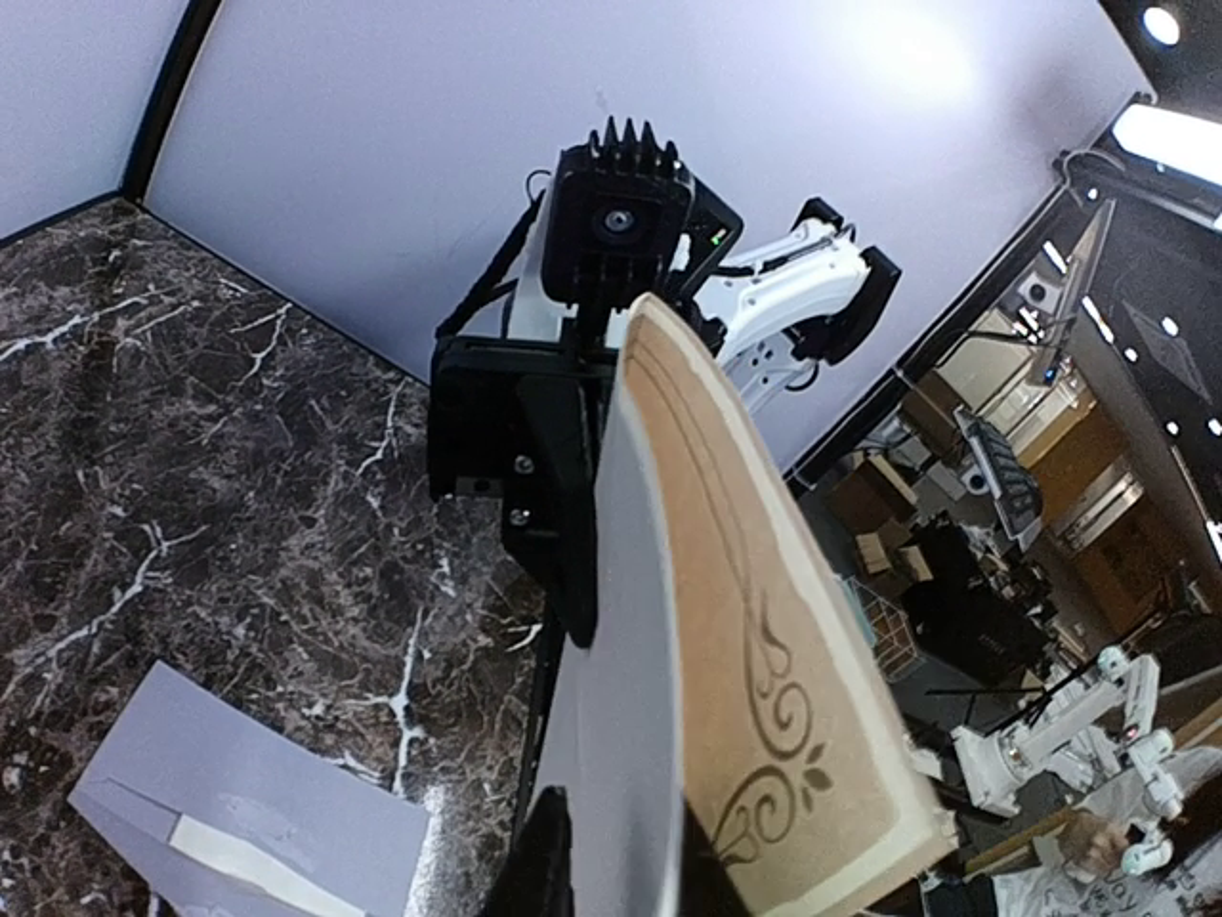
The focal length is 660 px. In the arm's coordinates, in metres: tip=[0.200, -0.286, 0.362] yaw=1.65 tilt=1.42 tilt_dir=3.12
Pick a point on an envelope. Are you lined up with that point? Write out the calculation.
Envelope: pixel (239, 826)
Spot straight below the gripper: (610, 808)
Gap right in the picture ~ -0.032 m
Gap up in the picture ~ 0.091 m, ignoring height (the point only appears below the landing spot because of the viewpoint)
Picture right, in the arm's axes = (cos(yaw), sin(yaw)) = (cos(1.65), sin(1.65)) = (-0.079, 0.997)
Picture up, in the arm's axes = (-sin(yaw), cos(yaw)) = (-0.997, -0.079)
Move = gap right * picture right + gap up * picture up = -0.032 * (-0.079, 0.997) + 0.091 * (-0.997, -0.079) = (-0.088, -0.039) m
Target = tip + move = (0.200, -0.286) + (-0.088, -0.039) = (0.112, -0.325) m
Length of the move = sqrt((-0.088)**2 + (-0.039)**2) = 0.096 m
Lined up (within 0.02 m)? 0.096 >= 0.02, so no
